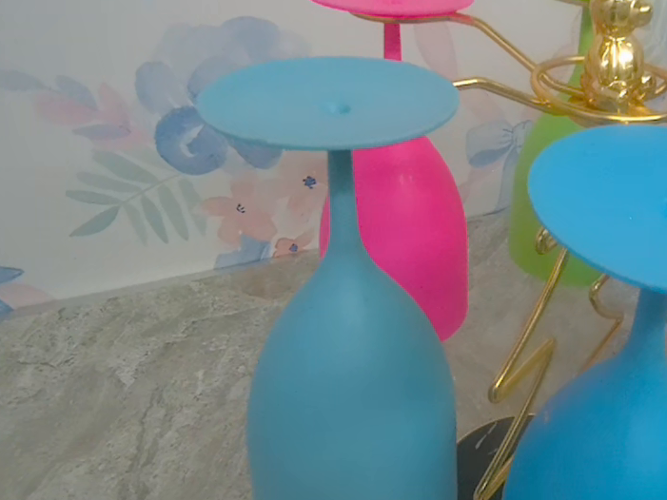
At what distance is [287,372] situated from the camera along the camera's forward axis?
234 millimetres

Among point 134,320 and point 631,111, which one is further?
point 134,320

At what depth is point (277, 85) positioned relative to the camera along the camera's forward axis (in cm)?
21.2

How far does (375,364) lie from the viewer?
0.23 meters

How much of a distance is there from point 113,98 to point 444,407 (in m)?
0.45

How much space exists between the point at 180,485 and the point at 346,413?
289 mm

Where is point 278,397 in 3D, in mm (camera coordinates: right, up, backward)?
(-15, -46, -237)

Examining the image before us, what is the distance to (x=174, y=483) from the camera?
488 millimetres

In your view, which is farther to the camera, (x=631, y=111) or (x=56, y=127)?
(x=56, y=127)

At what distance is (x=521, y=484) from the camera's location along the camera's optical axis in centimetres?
19.8

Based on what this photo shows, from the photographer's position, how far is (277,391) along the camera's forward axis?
237mm

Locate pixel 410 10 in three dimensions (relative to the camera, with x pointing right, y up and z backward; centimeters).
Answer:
(3.4, 9.7, -27.5)

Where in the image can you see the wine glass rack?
[616,43]

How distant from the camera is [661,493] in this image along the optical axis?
0.548ft

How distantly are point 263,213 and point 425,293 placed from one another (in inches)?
14.64

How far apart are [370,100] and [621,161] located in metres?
0.08

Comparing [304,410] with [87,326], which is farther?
[87,326]

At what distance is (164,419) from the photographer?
1.749ft
